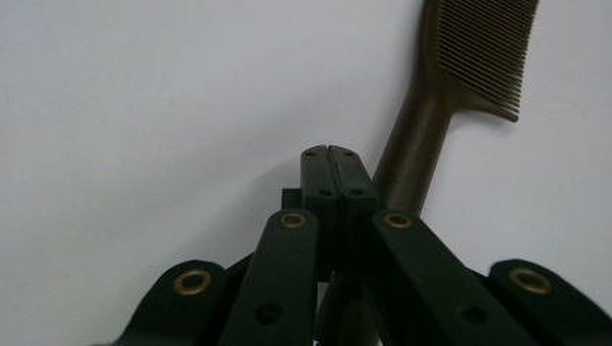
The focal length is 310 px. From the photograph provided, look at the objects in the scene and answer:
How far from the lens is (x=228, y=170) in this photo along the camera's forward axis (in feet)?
0.370

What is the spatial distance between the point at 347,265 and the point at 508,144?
89mm

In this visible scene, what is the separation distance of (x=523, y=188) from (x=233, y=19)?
136mm

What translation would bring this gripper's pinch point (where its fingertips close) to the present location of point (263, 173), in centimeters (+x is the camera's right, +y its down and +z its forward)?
(-2.6, -0.6, 0.1)

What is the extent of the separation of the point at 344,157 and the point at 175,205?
0.197 feet

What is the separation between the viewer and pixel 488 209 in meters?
0.115

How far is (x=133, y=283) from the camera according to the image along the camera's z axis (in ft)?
0.323

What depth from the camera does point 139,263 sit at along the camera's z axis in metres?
0.100

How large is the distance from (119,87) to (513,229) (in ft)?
0.518

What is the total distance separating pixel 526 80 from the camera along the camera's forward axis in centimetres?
13.4

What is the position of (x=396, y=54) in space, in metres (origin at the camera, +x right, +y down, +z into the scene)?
(0.040, -0.051, 0.134)

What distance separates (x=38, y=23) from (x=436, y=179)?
172 mm

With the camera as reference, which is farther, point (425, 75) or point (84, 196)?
point (425, 75)

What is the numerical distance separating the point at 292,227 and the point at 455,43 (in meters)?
0.104

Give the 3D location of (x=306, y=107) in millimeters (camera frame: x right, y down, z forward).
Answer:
(1, -26, 123)

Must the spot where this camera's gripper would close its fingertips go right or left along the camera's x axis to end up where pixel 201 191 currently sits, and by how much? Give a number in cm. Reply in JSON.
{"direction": "left", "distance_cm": 4.7}

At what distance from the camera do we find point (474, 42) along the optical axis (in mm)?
125

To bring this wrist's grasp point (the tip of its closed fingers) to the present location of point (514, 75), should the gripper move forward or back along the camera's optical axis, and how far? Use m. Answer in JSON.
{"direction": "forward", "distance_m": 0.020}

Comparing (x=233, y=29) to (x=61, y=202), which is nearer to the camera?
(x=61, y=202)

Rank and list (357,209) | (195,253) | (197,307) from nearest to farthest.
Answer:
1. (197,307)
2. (357,209)
3. (195,253)

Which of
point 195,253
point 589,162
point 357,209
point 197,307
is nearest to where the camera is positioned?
point 197,307

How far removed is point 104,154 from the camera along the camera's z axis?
0.111 meters

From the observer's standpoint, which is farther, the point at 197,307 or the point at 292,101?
the point at 292,101

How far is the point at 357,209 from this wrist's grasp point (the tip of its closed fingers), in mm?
35

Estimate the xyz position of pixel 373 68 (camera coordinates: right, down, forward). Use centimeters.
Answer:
(2.9, -4.4, 13.1)

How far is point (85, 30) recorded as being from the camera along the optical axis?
0.128m

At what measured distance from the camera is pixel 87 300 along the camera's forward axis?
0.096m
